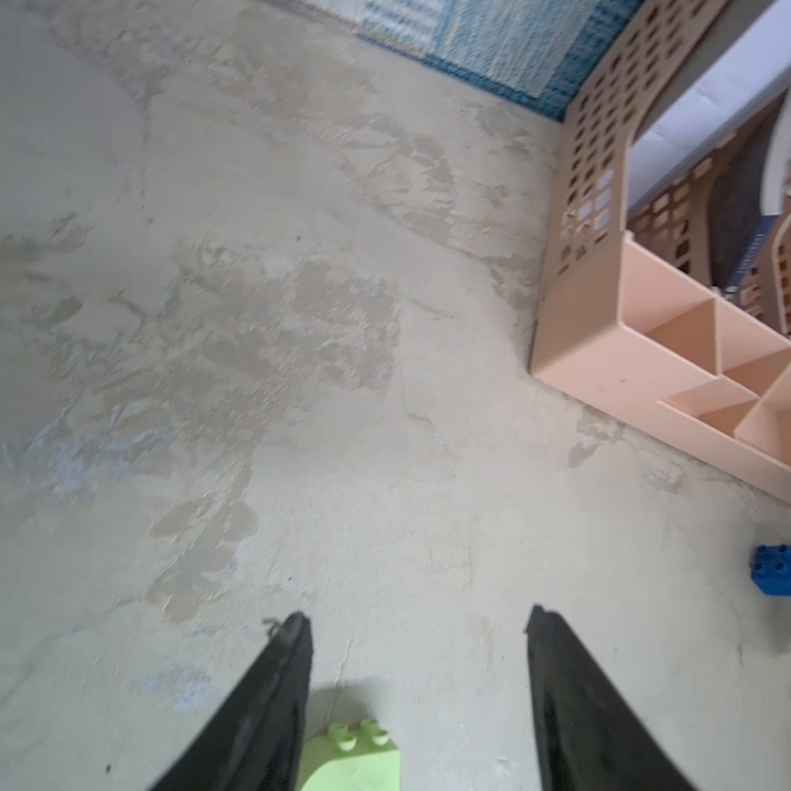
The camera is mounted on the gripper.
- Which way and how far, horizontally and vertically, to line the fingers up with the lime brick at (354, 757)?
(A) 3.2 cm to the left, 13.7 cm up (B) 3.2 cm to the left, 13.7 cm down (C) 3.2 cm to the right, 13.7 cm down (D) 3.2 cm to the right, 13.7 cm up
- (B) 3.2 cm to the left, 13.7 cm down
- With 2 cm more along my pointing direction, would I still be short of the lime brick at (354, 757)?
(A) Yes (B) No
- (A) Yes
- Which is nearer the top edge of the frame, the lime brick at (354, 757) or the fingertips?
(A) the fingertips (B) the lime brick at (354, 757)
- (A) the fingertips
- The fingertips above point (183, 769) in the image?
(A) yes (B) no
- (A) yes
